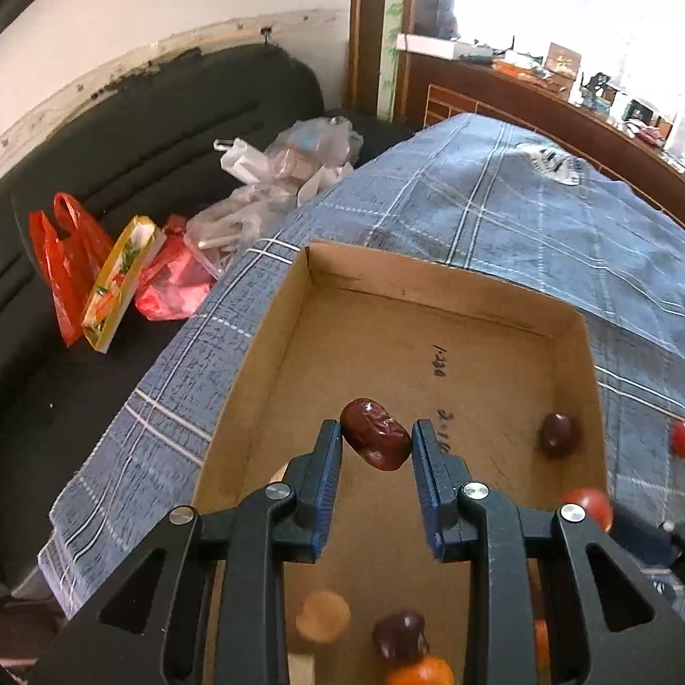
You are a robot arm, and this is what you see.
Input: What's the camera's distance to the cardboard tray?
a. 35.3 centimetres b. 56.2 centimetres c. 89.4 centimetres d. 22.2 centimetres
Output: d
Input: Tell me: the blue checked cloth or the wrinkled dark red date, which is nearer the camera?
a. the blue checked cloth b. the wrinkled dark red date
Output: b
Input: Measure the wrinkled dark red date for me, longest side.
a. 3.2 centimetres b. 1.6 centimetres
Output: a
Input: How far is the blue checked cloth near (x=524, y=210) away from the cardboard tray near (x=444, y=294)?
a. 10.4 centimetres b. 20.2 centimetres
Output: b
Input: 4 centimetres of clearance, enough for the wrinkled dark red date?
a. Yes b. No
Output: a
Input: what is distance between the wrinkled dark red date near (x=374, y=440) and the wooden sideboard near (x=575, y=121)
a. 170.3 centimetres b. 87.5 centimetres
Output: b
